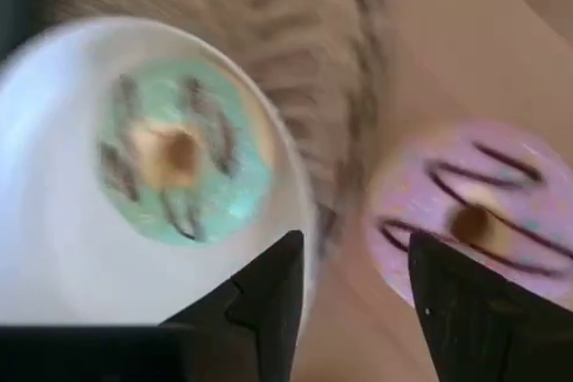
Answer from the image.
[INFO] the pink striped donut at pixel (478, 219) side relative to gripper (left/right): right
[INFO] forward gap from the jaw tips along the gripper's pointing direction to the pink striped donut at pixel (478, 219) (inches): 2.2
